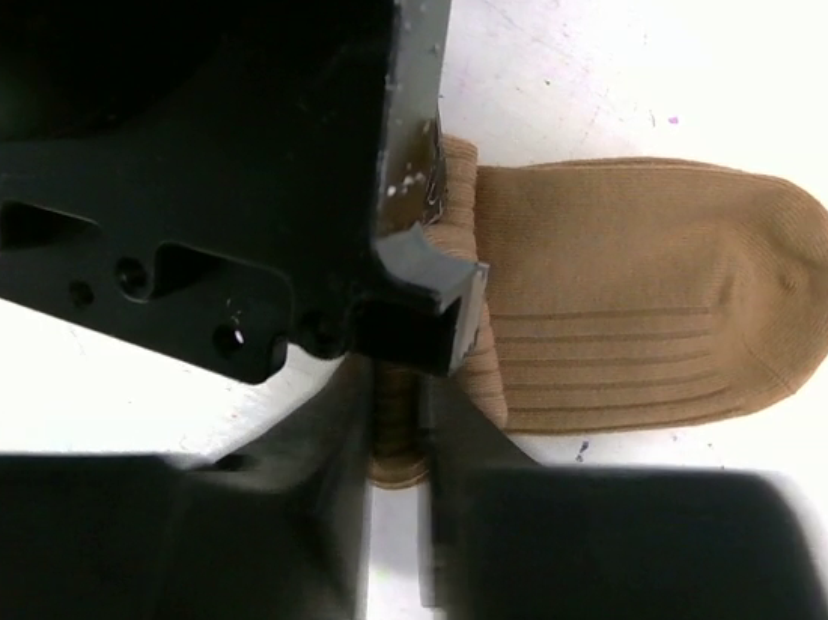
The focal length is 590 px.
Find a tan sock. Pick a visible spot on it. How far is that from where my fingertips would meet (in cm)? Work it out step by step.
Where the fingertips would meet: pixel (402, 353), depth ≈ 14.9 cm
Tan sock: pixel (667, 291), depth ≈ 17.3 cm
Ahead = object depth - fingertip depth = 17.3 - 14.9 = 2.4 cm
Right of the fingertips ≈ 7.7 cm
Down from the fingertips ≈ -1.5 cm
Total distance = √(ahead² + right² + down²) = √(2.4² + 7.7² + (-1.5)²) = 8.2 cm
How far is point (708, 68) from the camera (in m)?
0.178
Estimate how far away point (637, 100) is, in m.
0.176
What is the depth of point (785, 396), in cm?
17.8
